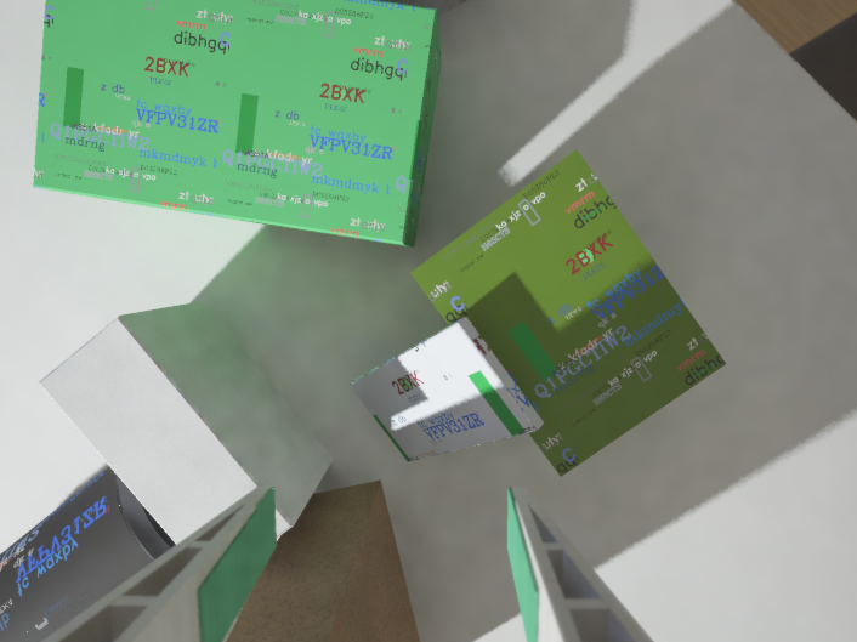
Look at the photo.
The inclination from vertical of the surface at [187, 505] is 90 deg.
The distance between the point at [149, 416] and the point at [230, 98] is 0.11 m.
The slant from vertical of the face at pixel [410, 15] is 90 deg.
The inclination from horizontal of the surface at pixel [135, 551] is 4 deg.
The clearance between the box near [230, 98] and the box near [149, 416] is 0.04 m.
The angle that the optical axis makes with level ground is 83 deg.
